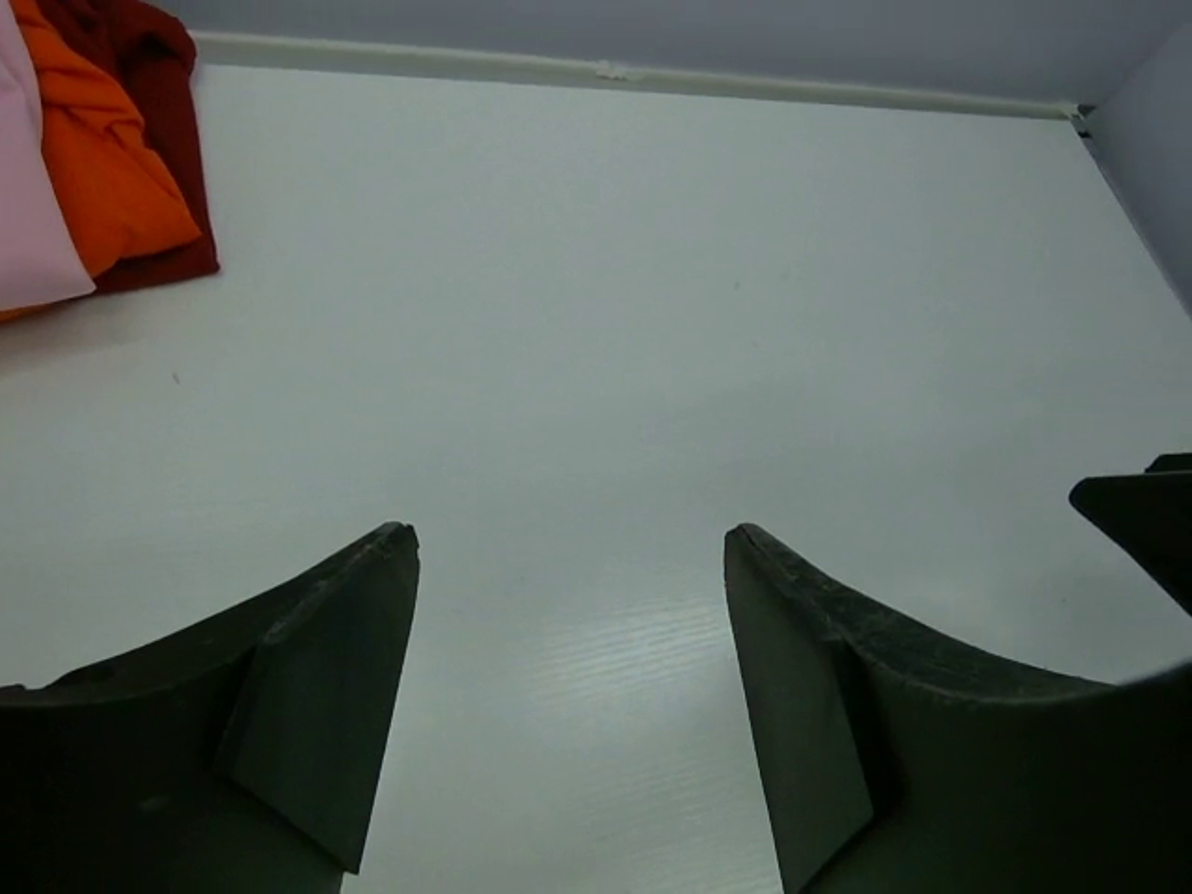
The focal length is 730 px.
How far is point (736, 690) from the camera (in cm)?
40.4
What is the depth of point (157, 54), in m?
0.452
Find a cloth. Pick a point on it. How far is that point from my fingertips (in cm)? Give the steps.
Where the fingertips would meet: at (572, 537), depth ≈ 14.9 cm
Cloth: at (121, 203), depth ≈ 37.7 cm
Forward = object depth - fingertip depth = 37.7 - 14.9 = 22.8 cm
Right of the fingertips ≈ -24.5 cm
Down from the fingertips ≈ -14.9 cm
Distance = √(forward² + right² + down²) = √(22.8² + (-24.5)² + (-14.9)²) = 36.6 cm
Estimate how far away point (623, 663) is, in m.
0.394
